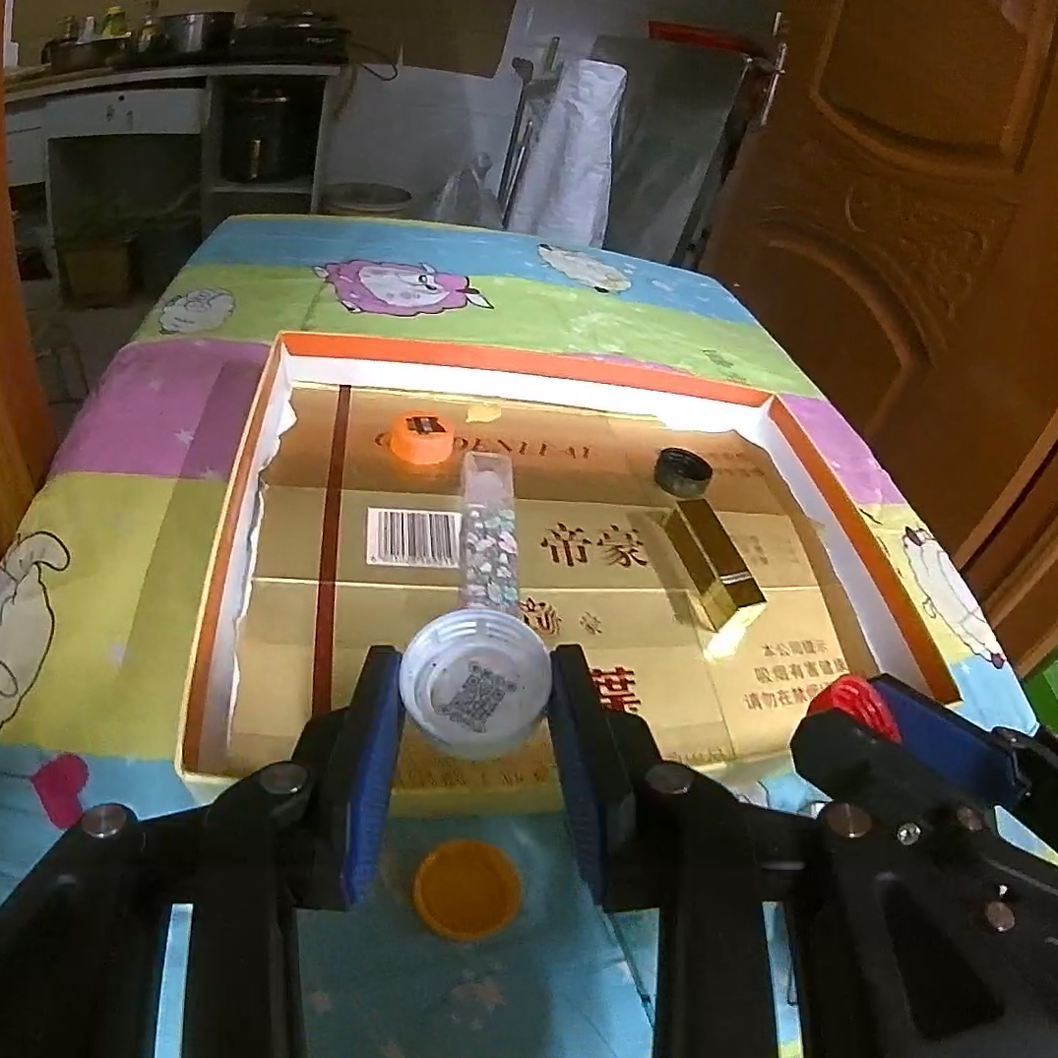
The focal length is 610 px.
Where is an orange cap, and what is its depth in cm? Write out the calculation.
Location: (417, 437)
Opposite edges: (396, 418), (446, 462)
Span in the image = √((446 − 396)² + (462 − 418)²) = 67 px
Physical span ≈ 3.1 cm
Depth = focal length × physical span ÷ span in the image = 610 × 3.1 ÷ 67 = 28.2 cm
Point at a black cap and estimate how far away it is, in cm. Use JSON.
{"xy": [685, 471], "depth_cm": 29.6}
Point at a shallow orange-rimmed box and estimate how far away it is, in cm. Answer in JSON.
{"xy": [230, 509], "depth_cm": 20.7}
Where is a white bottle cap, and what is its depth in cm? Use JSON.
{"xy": [473, 686], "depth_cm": 11.6}
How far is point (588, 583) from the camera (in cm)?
24.5
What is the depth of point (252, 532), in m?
0.23
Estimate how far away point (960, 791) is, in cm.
8.6
